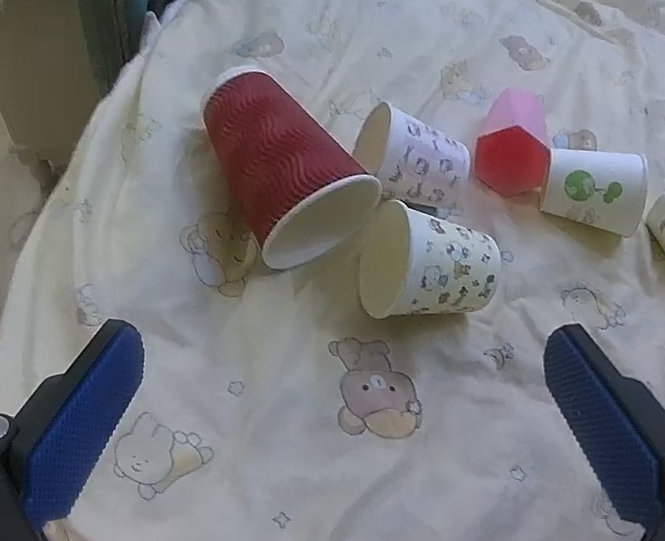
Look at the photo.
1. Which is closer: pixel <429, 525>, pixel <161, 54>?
Pixel <429, 525>
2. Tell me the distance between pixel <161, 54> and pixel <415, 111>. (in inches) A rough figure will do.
10 in
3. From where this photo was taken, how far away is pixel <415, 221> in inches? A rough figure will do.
10 in
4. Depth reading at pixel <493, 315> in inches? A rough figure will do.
12 in
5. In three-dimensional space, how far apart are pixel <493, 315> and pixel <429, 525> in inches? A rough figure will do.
6 in
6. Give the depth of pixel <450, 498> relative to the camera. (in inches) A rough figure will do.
9 in
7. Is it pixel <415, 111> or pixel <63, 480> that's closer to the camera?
Pixel <63, 480>
